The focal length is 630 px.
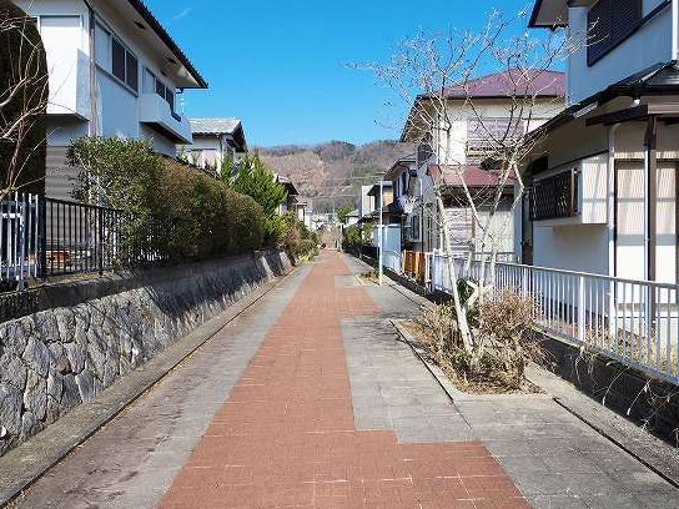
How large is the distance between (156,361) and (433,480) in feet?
18.9

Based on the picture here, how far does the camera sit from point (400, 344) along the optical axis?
10.7 m

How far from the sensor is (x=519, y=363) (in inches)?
288

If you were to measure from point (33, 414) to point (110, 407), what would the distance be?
107 cm

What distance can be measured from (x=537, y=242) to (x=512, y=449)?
28.3 feet

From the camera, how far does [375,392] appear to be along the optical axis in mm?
7415

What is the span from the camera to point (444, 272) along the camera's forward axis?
16187 millimetres

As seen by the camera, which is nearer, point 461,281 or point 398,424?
point 398,424

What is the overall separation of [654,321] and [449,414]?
6.94ft

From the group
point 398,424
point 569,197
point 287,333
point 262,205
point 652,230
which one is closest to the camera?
point 398,424

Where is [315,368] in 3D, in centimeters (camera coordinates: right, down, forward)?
(-34, 159, 884)

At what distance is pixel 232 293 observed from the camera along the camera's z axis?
18181 mm

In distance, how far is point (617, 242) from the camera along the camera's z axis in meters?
9.72

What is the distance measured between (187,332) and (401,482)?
811 centimetres

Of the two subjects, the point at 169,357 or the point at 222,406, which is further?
the point at 169,357

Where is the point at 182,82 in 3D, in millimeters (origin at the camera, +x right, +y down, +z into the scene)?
(-5976, -6547, 23895)

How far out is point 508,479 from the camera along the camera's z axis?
469cm

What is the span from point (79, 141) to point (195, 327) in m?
4.27

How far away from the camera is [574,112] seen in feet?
29.6

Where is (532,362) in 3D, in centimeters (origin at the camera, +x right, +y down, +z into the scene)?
(246, 137, 812)

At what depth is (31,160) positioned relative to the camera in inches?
342

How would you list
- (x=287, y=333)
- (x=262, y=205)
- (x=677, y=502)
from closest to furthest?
(x=677, y=502) < (x=287, y=333) < (x=262, y=205)

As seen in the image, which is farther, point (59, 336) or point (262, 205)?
point (262, 205)
